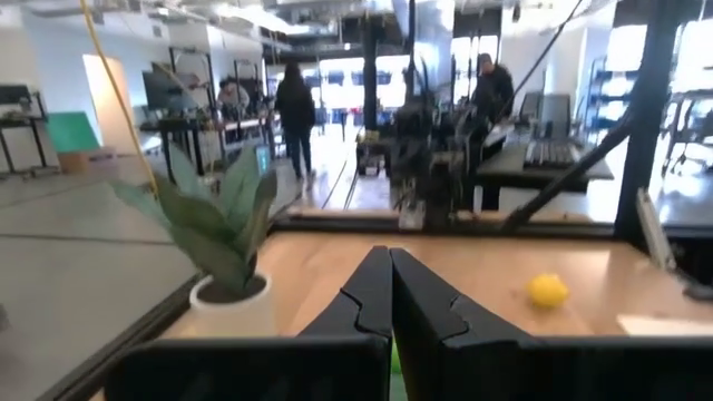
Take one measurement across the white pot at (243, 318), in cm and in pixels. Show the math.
Real size ~ 8.7 cm
Opposite edges: (192, 307), (273, 305)
Apparent size = sqrt((273 - 192)**2 + (307 - 305)**2) = 81 px
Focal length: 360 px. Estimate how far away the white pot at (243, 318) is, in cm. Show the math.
Distance from the camera = focal length * real size / apparent size = 360 * 8.7 / 81 = 38.7 cm
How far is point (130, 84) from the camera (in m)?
4.188
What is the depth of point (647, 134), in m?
0.636
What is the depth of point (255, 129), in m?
4.535
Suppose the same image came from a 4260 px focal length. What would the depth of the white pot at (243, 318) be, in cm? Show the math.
Distance from the camera = focal length * real size / apparent size = 4260 * 8.7 / 81 = 457.6 cm
